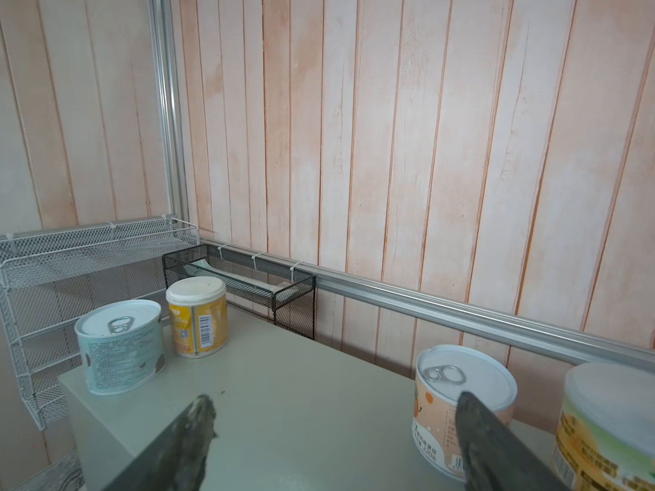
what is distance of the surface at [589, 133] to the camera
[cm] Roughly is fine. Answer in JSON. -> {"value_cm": 34}
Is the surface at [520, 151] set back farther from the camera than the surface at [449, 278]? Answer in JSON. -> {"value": false}
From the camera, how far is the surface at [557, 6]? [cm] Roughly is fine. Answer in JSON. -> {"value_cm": 34}
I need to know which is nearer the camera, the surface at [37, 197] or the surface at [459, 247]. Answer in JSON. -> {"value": "surface at [459, 247]"}
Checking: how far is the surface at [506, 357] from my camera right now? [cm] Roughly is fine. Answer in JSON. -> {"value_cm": 43}
